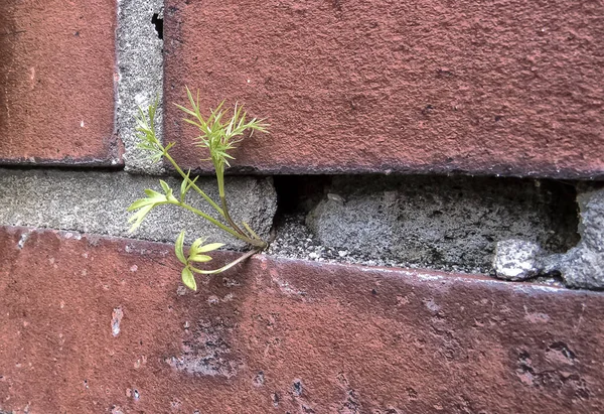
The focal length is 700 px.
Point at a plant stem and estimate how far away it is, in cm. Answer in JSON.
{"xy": [221, 226], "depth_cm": 12.1}
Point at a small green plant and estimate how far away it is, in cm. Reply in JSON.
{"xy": [218, 150], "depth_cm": 11.8}
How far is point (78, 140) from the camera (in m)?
0.14
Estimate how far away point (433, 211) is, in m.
0.12
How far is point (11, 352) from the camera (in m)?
0.16
